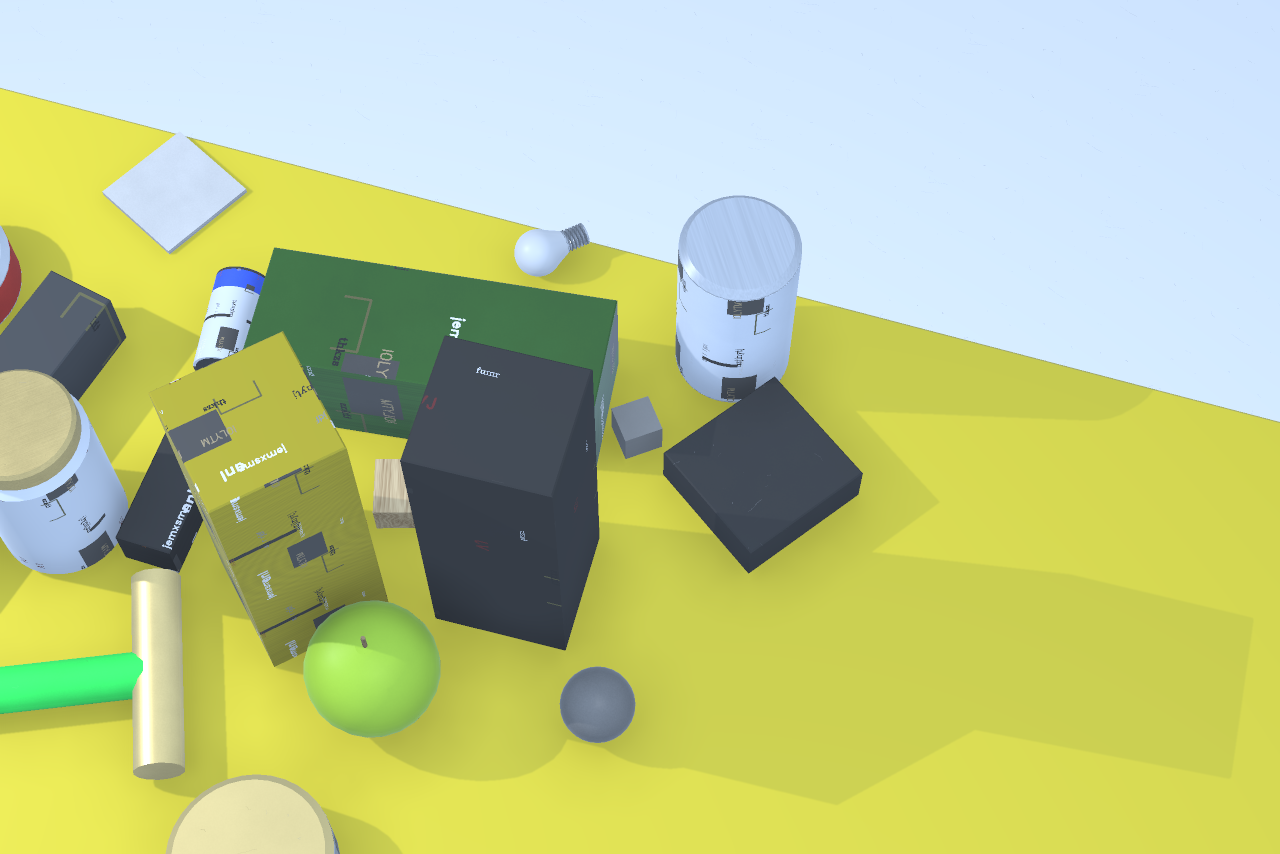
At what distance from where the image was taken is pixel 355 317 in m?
1.16

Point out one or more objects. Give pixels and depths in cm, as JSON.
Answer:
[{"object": "battery", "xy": [228, 314], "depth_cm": 120.9}, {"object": "cube", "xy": [636, 427], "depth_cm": 118.8}]

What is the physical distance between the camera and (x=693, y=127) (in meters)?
2.45

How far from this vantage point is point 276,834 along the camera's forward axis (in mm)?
1067

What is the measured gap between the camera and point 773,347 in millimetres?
1173

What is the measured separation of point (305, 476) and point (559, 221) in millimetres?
1425

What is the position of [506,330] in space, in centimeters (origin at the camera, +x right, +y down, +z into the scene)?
(-7.3, -5.3, 115.9)

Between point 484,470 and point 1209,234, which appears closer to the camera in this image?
point 484,470

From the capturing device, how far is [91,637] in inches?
45.41

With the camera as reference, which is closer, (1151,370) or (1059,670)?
(1059,670)

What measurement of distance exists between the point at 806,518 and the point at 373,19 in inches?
59.67

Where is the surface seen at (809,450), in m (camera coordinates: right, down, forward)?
(0.094, 0.013, 1.174)

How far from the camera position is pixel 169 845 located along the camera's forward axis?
1067 mm

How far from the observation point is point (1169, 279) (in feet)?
7.72

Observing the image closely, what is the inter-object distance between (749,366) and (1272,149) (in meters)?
1.45

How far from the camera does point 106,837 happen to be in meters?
1.10

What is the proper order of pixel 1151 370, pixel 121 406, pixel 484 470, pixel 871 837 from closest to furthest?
1. pixel 484 470
2. pixel 871 837
3. pixel 121 406
4. pixel 1151 370

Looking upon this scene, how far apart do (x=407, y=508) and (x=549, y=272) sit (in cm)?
17.5
